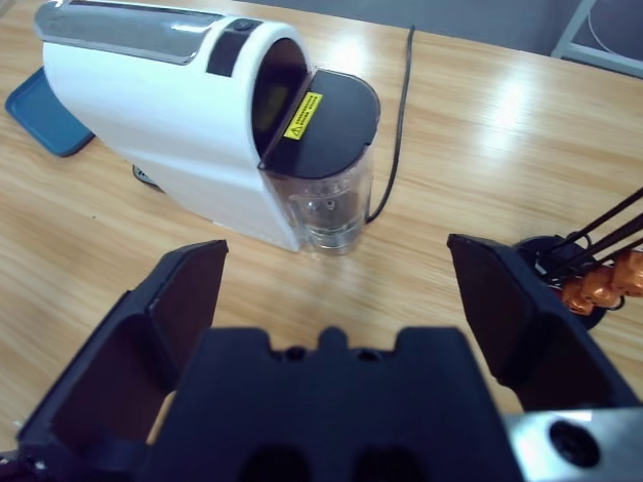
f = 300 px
How far into the scene is the point at column 8, row 122, counting from the camera, in mm?
549
Using depth, how far is the point at column 193, row 149 from the point at column 458, row 97, in mm?
385
how far is it the point at column 589, row 132 to the point at column 8, row 122
Measure in mm.
932
Which has the larger distance to the camera, the point at column 124, row 15 or the point at column 458, row 97?
point at column 458, row 97
